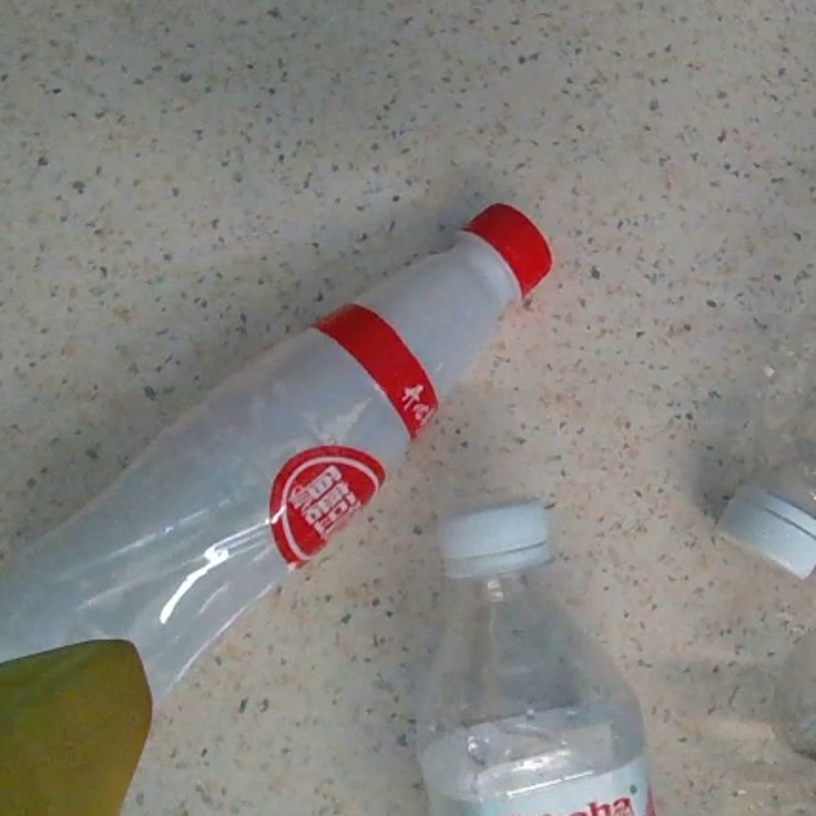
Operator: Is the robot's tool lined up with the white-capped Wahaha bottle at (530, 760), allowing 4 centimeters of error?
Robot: No
